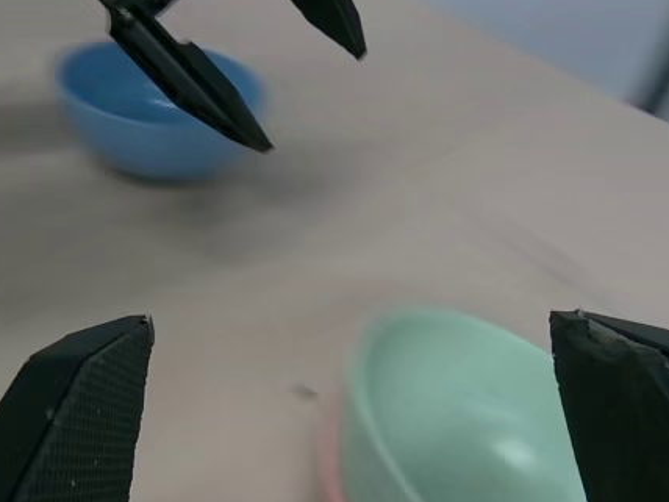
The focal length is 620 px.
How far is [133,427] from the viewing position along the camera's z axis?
9.0cm

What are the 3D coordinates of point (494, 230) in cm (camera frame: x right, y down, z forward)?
(10.7, -1.3, 41.9)

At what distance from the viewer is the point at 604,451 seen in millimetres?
85

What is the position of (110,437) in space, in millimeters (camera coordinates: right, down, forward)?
(-30, 25, 79)

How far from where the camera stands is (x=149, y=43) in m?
0.26

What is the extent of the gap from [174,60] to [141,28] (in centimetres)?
1.9

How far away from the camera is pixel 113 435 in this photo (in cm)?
8.1

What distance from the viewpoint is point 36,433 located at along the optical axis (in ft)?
0.20

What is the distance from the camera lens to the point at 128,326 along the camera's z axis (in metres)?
0.09

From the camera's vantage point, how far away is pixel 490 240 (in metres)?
0.41

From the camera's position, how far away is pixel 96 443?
74 mm

